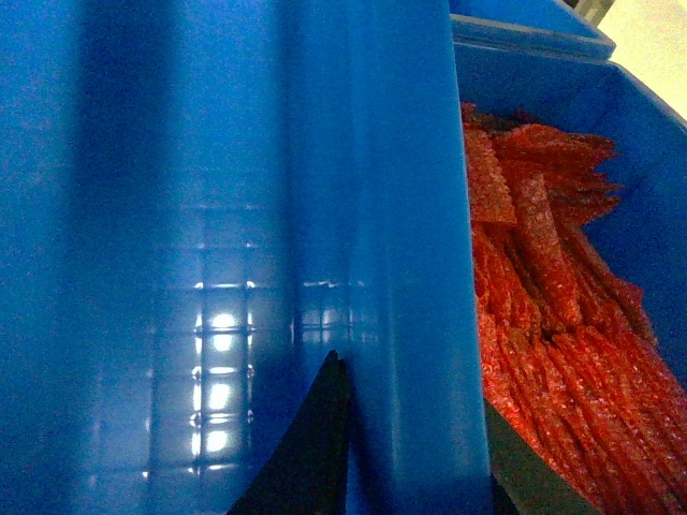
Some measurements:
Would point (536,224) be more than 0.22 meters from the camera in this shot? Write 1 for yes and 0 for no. 1
